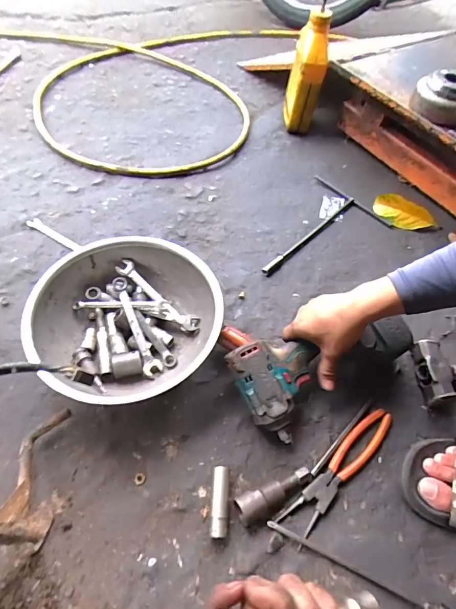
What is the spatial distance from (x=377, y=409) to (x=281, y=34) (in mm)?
1293

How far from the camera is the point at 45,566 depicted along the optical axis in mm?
427

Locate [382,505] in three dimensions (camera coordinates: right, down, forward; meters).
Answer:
(0.200, 0.260, 0.488)

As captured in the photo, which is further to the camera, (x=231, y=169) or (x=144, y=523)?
(x=231, y=169)

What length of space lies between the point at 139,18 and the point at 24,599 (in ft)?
4.880

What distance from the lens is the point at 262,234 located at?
0.739 m

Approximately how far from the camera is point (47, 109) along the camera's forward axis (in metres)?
0.941

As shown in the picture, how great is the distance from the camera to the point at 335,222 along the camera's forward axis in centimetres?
77.0

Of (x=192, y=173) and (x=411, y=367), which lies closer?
(x=411, y=367)

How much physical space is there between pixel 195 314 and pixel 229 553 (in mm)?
323

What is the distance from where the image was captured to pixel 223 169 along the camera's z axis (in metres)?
0.843

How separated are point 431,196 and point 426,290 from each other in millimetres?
464

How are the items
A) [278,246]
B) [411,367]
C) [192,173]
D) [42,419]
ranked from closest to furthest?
[42,419]
[411,367]
[278,246]
[192,173]

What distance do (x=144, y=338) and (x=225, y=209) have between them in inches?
13.36

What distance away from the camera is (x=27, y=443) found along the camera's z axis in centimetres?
47.3

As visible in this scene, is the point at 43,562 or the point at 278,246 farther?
the point at 278,246

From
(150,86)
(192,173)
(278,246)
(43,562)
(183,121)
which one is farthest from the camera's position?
(150,86)

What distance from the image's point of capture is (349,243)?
74.4 centimetres

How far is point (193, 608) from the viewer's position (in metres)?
0.416

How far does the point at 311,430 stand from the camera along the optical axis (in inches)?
21.18

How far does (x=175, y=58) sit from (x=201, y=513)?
1.176 m

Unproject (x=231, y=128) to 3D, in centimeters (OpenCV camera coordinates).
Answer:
(0.8, -43.4, 92.6)

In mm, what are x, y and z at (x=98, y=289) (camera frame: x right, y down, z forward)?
(-204, -23, 594)
